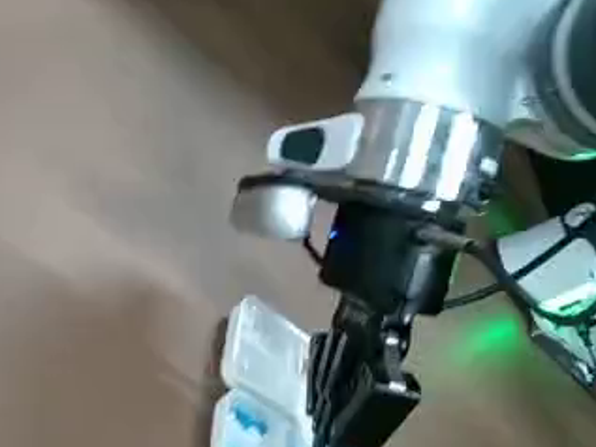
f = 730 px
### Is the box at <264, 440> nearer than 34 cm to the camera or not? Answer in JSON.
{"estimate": false}

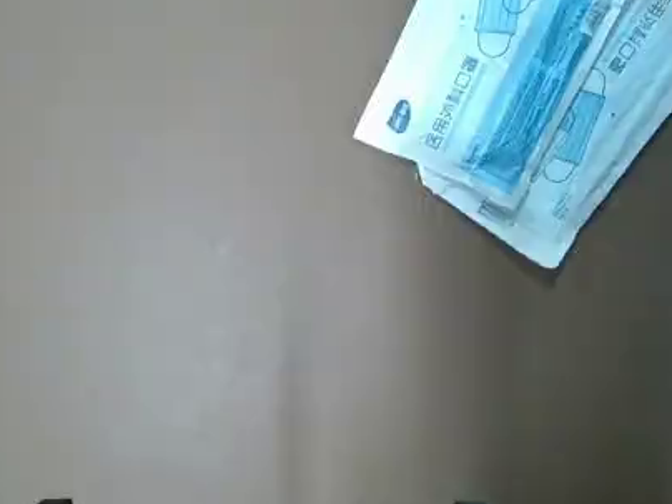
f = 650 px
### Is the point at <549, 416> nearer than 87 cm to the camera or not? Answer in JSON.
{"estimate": true}

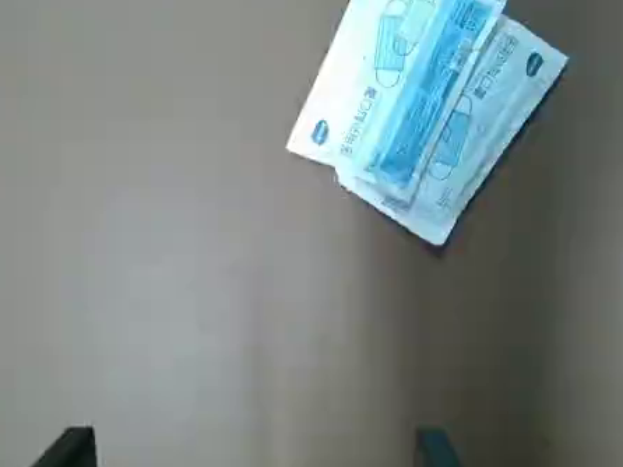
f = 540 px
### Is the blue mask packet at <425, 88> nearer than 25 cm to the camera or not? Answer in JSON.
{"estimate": false}

